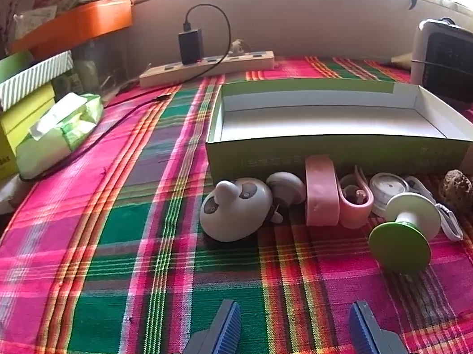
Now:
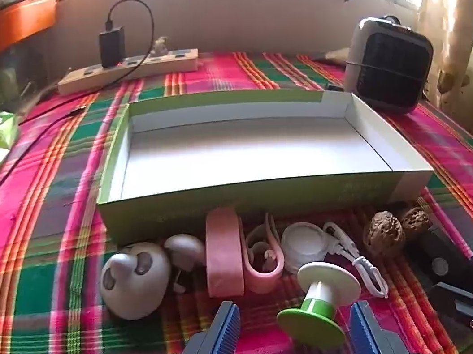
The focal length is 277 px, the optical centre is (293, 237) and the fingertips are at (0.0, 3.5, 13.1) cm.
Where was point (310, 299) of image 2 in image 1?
[401, 222]
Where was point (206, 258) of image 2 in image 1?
[306, 188]
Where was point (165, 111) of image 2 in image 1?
[253, 93]
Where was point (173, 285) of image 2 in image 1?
[273, 213]
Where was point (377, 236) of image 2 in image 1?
[451, 188]
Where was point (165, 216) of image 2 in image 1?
[267, 160]
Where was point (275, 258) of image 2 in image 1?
[365, 195]
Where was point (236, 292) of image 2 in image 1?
[330, 222]
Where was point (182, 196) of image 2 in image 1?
[284, 141]
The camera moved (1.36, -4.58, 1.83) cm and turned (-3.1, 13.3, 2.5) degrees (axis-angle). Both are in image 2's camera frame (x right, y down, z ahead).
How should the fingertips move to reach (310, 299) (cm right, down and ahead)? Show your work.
Match in image 1: (401, 222)
Lens distortion: small
Corrected for the turn = (401, 222) rotated by (3.1, -13.3, -2.5) degrees = (331, 205)
Parallax in y = 205 - 299 = -94 px
Pixels from centre = 205 - 237 = -32 px
Depth = (focal length * move down - pixels from centre * move ahead) / parallax = (277 * (-4.58) - (-32) * 1.83) / (-94) = (-1268.66 - (-58.56)) / (-94) = -1210.1 / (-94) = 12.9 cm
Right of the camera = (x - centre x) * depth / focal length = (310 - 293) * 12.9 / 277 = 0.8 cm
Down from the camera = (y - centre y) * depth / focal length = (299 - 237) * 12.9 / 277 = 2.9 cm
Offset = (right, down, depth) - fingertips = (0.8, 2.9, 12.9) - (0.0, 3.5, 13.1) = (0.8, -0.6, -0.2) cm
Would closing now pinch that exact spot? yes
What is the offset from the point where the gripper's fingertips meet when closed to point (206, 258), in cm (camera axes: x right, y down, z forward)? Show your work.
Match in image 1: (306, 188)
Lens distortion: small
Corrected for the turn = (306, 188) rotated by (3.1, -13.3, -2.5) degrees = (238, 172)
Parallax in y = 172 - 258 = -86 px
Pixels from centre = 172 - 237 = -65 px
Depth = (focal length * move down - pixels from centre * move ahead) / parallax = (277 * (-4.58) - (-65) * 1.83) / (-86) = (-1268.66 - (-118.95)) / (-86) = -1149.71 / (-86) = 13.4 cm
Right of the camera ≈ -4.4 cm
Down from the camera ≈ 1.0 cm
Offset = (right, down, depth) - fingertips = (-4.4, 1.0, 13.4) - (0.0, 3.5, 13.1) = (-4.4, -2.5, 0.3) cm
Would closing now pinch that exact spot? no
